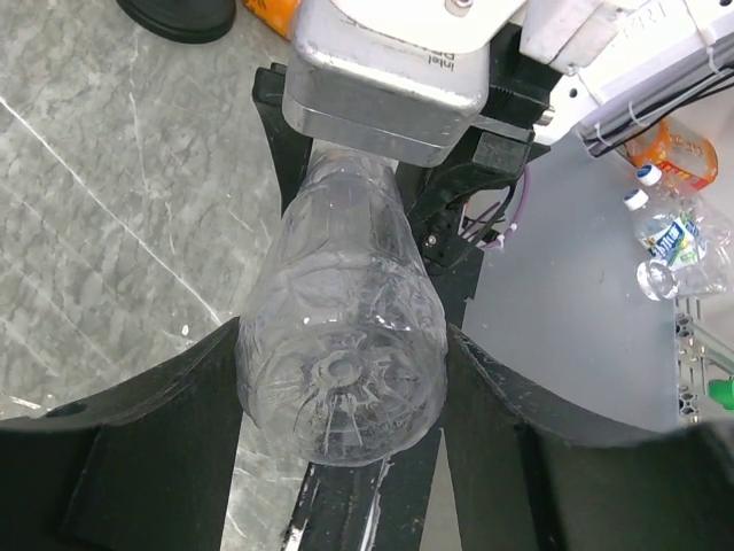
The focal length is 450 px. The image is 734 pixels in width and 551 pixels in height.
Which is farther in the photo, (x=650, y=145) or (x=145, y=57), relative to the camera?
(x=650, y=145)

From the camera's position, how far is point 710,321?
2.275ft

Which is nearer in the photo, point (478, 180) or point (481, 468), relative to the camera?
point (481, 468)

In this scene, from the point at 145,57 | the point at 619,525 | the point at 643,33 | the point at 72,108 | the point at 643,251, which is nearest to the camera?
the point at 619,525

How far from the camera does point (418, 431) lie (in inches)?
4.79

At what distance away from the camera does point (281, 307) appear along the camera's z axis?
0.370 ft

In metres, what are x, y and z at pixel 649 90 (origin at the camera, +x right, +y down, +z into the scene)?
(0.394, -0.261, 0.616)

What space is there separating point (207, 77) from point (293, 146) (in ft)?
1.04

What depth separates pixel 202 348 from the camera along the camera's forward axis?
4.55 inches

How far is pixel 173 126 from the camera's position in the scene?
0.40m

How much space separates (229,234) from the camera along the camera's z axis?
15.47 inches

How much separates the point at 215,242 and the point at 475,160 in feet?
0.94

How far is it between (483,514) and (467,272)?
1.406 feet

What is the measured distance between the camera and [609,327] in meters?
0.60

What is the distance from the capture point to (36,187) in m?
0.33

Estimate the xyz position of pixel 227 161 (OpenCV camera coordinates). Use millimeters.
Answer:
(-127, -108, 413)

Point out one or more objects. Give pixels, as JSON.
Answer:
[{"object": "clear label-less bottle", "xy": [340, 346]}]

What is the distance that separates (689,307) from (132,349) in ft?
2.52
